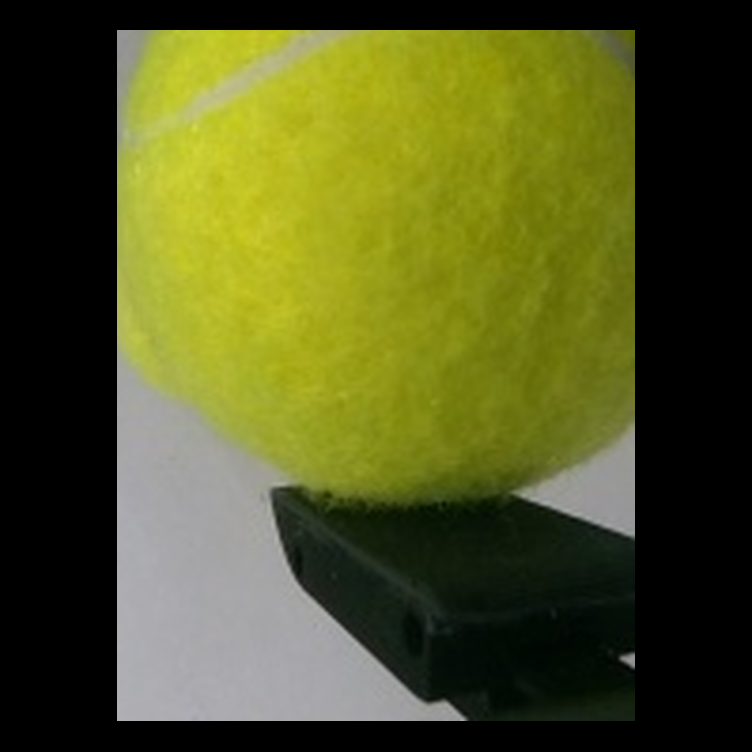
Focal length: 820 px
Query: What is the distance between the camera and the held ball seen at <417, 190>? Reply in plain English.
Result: Approximately 7.2 centimetres.
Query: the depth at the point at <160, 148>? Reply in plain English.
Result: 7.9 centimetres from the camera.
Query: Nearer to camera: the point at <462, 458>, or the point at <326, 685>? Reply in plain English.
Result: The point at <462, 458> is closest.
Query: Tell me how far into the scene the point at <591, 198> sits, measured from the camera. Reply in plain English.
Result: Somewhere near 7.4 centimetres.
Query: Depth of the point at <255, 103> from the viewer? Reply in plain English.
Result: The point at <255, 103> sits about 7.3 centimetres away.
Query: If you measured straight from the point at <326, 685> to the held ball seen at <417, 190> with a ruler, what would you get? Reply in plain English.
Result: Straight line: 21.3 centimetres.
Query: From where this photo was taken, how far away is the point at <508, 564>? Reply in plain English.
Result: Looks like 8.5 centimetres.
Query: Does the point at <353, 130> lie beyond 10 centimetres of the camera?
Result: no
